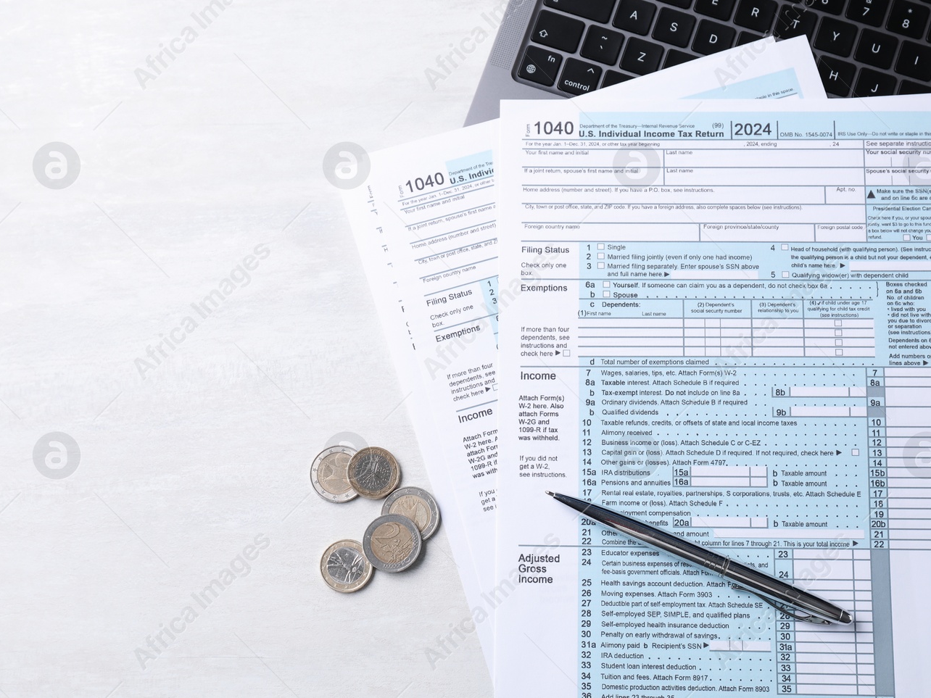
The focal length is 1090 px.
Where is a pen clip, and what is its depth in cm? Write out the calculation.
Location: (786, 610)
Edge pixels: (730, 585), (832, 624)
Apparent span = sqrt((832 - 730)^2 + (624 - 585)^2) = 109 px
Physical span: about 4.8 cm
Depth = focal length * physical span / apparent span = 1090 * 4.8 / 109 = 48.0 cm
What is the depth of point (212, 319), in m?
0.52
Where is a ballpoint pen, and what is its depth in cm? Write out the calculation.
Location: (718, 566)
Edge pixels: (544, 492), (849, 624)
Apparent span = sqrt((849 - 544)^2 + (624 - 492)^2) = 332 px
Physical span: about 14.6 cm
Depth = focal length * physical span / apparent span = 1090 * 14.6 / 332 = 47.9 cm
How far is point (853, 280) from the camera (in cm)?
50.1
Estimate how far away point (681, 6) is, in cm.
50.9
